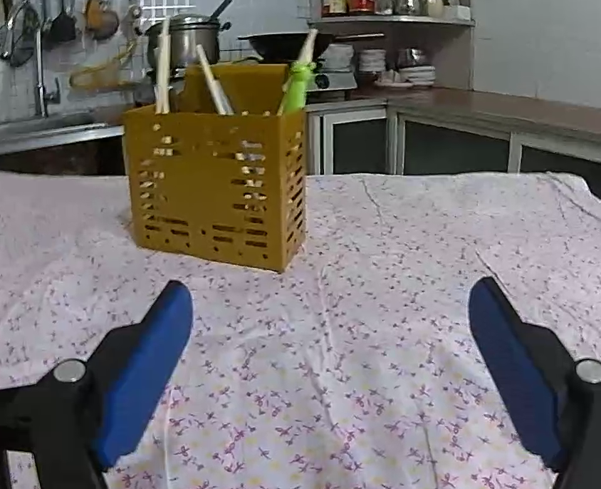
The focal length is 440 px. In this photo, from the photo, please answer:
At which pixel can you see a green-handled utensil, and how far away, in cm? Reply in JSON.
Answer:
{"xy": [295, 85], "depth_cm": 37.8}

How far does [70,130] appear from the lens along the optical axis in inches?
38.78

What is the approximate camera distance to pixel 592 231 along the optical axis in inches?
15.53

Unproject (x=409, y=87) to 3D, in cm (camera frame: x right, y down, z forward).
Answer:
(47.7, -68.0, 178.9)

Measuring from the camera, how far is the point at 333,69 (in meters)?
1.726

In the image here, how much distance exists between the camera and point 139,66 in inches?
59.46

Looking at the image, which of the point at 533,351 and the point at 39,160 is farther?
the point at 39,160

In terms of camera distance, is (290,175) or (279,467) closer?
(279,467)

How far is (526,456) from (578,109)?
1.491 metres

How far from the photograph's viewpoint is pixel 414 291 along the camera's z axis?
331mm

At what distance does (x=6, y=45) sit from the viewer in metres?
0.965

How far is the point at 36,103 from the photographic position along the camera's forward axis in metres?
1.247

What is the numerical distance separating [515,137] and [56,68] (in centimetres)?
152.5

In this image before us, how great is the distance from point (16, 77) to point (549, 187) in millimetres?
1632

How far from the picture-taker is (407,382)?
243 mm

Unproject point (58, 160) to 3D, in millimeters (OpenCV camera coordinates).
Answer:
(-662, -200, 1045)

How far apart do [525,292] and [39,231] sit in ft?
1.578
